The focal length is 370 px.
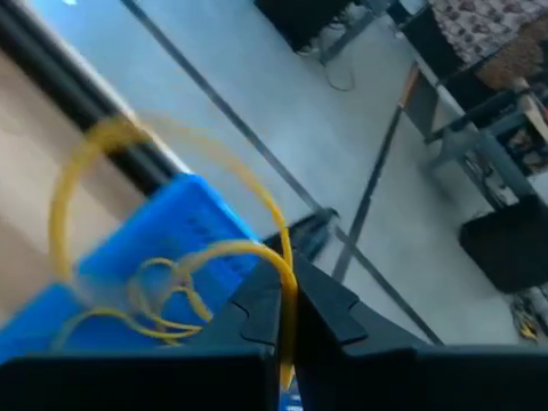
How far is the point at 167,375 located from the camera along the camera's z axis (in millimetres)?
33

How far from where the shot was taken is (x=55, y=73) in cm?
20.3

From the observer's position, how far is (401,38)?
174.23 inches

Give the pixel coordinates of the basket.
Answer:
(164, 257)

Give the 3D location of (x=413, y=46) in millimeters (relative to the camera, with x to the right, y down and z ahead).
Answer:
(1612, -1847, 4379)

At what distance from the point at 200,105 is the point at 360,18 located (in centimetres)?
162.3

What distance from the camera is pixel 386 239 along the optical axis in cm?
222.5

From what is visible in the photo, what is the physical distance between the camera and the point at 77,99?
0.682 ft

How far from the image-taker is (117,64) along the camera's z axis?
139.4 centimetres

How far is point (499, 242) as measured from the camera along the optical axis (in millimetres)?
2844

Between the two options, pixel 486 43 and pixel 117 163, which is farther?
pixel 486 43

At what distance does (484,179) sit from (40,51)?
3.513 meters

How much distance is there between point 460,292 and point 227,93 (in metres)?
2.020

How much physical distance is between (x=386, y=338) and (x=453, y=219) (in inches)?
132.51

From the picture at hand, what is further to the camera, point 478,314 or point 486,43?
point 486,43

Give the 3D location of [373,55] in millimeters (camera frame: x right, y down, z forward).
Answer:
(960, -1454, 3639)

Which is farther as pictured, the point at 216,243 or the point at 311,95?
the point at 311,95

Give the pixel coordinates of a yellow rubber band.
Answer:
[107, 148]

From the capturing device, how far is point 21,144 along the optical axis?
0.188 meters
